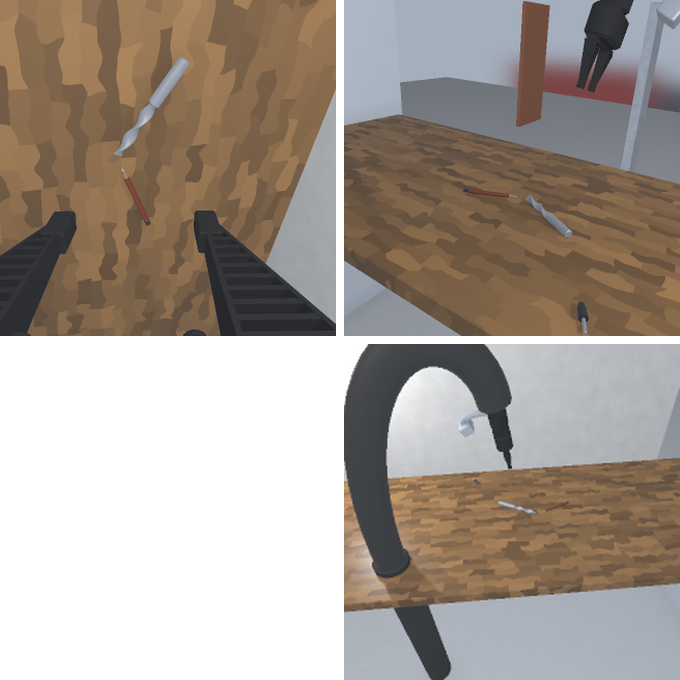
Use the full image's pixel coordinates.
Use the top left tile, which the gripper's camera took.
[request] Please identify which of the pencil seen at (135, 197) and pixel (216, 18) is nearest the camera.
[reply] That would be pixel (216, 18).
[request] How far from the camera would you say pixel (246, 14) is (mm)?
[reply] Depth: 280 millimetres.
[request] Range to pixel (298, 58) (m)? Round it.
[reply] 0.32 metres.
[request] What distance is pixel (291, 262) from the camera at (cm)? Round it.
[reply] Approximately 87 centimetres.
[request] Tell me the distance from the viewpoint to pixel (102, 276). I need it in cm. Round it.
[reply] Roughly 43 centimetres from the viewpoint.
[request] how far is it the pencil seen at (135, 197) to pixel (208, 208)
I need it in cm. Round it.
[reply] It's about 11 centimetres.
